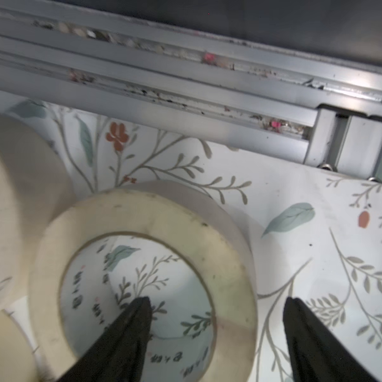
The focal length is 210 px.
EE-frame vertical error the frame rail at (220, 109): up 67 mm
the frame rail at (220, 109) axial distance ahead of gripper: 94 mm
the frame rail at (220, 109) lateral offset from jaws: left 1 mm
